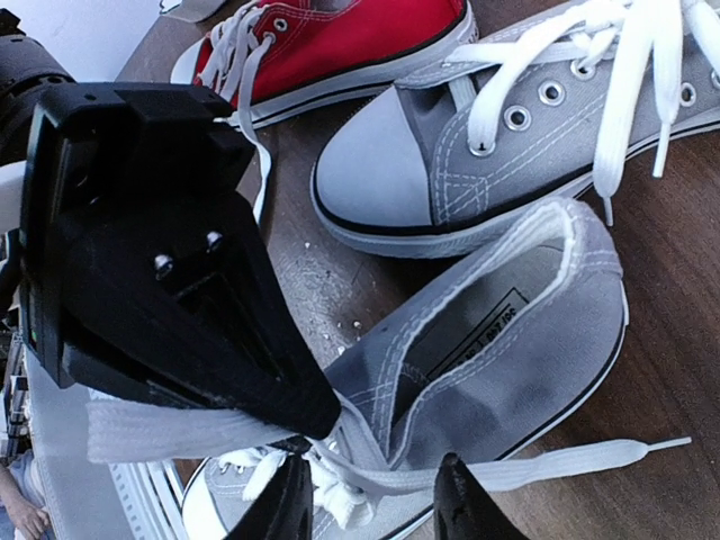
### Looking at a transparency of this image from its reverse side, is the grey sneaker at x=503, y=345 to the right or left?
left

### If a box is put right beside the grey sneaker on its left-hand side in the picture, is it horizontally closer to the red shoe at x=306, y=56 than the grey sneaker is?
yes

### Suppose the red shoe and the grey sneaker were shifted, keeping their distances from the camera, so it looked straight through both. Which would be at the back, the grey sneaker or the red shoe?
the red shoe

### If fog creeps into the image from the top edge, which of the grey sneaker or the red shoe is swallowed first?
the red shoe

